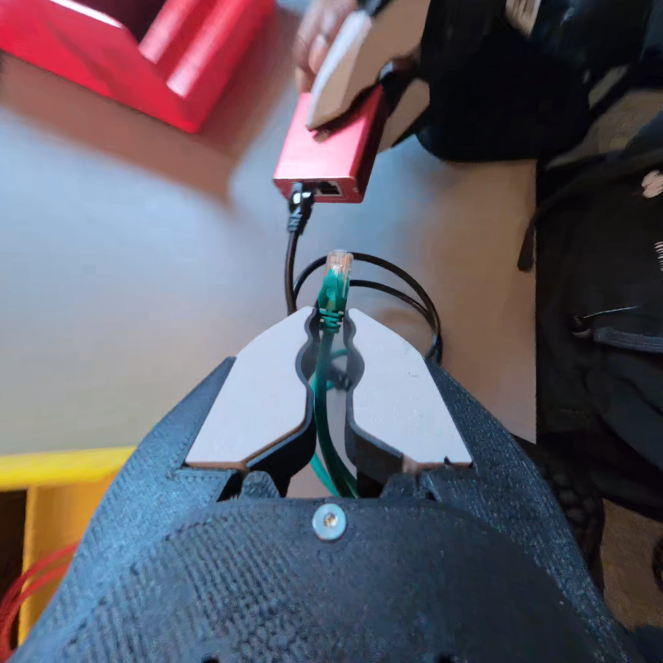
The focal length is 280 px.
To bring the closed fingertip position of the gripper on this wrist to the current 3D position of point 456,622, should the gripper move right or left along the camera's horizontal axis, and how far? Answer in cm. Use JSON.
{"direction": "right", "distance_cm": 1.8}

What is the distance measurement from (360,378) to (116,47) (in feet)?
0.984

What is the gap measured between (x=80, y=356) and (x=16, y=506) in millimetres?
124

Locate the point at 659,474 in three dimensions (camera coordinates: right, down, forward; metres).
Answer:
(0.296, 0.129, 0.252)

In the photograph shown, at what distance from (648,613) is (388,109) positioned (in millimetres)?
1584

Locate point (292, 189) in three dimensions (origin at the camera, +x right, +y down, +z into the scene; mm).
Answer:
(-23, -87, 169)

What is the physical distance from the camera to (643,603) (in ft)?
2.905

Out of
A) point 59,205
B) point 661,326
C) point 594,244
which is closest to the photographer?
point 661,326

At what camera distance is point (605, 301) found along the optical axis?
22.1cm

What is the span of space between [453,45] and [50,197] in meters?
0.370

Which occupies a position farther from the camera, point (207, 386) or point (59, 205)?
point (59, 205)

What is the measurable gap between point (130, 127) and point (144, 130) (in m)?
0.015

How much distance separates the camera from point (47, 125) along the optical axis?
282 mm

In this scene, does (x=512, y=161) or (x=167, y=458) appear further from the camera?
(x=512, y=161)

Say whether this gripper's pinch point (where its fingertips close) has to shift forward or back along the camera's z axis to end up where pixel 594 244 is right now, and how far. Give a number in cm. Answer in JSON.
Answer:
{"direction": "forward", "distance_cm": 8.8}

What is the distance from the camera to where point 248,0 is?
0.829 feet

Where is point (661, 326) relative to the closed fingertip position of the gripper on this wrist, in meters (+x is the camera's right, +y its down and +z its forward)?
(0.234, 0.006, 0.053)

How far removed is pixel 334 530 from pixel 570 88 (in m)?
0.436

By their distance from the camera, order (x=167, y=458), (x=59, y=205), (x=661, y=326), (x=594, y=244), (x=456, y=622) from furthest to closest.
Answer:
(x=59, y=205)
(x=594, y=244)
(x=661, y=326)
(x=167, y=458)
(x=456, y=622)

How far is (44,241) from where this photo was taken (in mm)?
267

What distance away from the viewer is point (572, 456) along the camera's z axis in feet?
0.934

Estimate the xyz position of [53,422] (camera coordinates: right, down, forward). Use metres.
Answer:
(-0.247, 0.081, 0.247)

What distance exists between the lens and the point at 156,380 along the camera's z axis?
0.834 feet

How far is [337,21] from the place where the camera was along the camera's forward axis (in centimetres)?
15.5

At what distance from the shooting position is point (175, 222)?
274 millimetres

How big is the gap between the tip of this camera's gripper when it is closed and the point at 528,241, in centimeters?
24.6

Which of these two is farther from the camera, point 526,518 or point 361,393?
point 361,393
